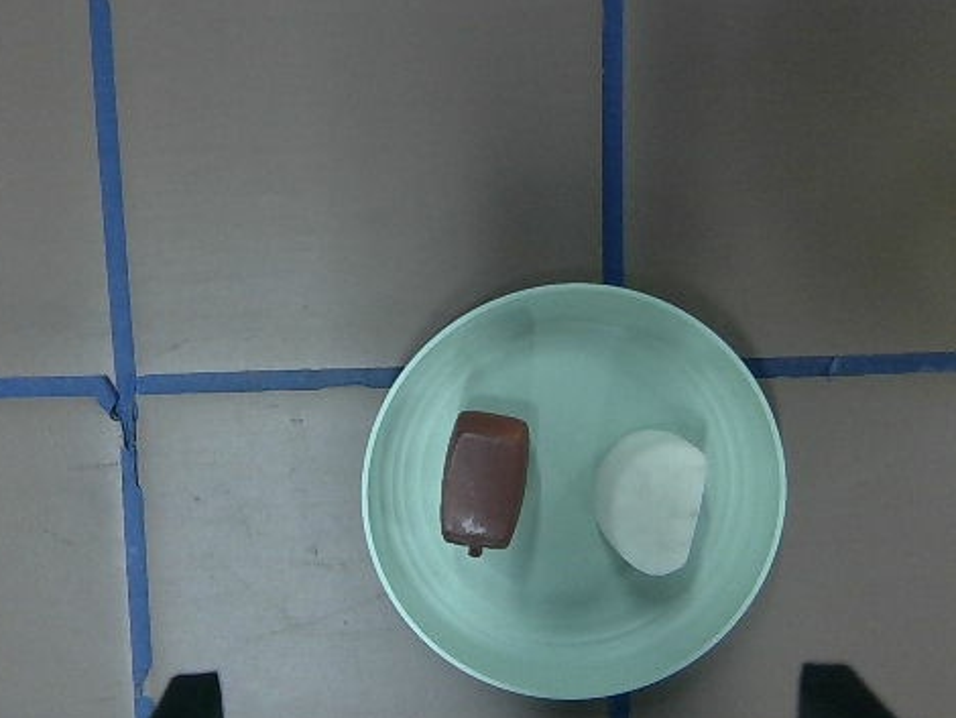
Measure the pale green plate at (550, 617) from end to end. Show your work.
True size ~ 19.7 cm
Opposite edges: (363, 492), (784, 492)
Apparent size = 784 - 363 = 421 px
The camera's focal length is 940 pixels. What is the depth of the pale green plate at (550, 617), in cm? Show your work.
Distance = focal length * true size / apparent size = 940 * 19.7 / 421 = 44.0 cm
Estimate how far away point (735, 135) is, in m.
0.451
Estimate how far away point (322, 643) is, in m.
0.475
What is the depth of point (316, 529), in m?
0.469
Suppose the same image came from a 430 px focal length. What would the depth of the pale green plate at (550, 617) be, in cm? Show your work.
Distance = focal length * true size / apparent size = 430 * 19.7 / 421 = 20.1 cm
